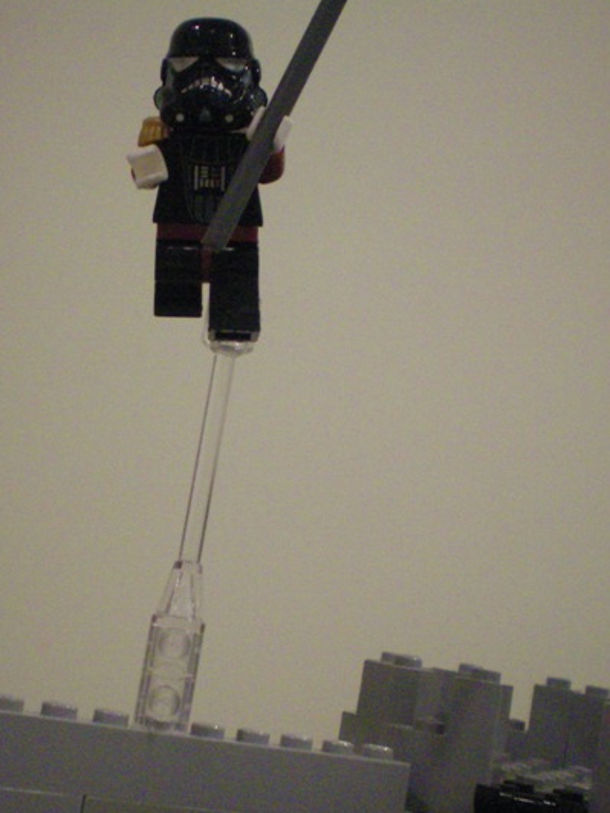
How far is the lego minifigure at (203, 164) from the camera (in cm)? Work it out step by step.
Endpoints: (221, 18), (213, 343)
Physical span ≈ 4.6 cm
Span in the image = √((221 − 213)² + (343 − 18)²) = 325 px
Focal length ≈ 1340 px
Depth = focal length × physical span / span in the image = 1340 × 4.6 / 325 = 19.0 cm
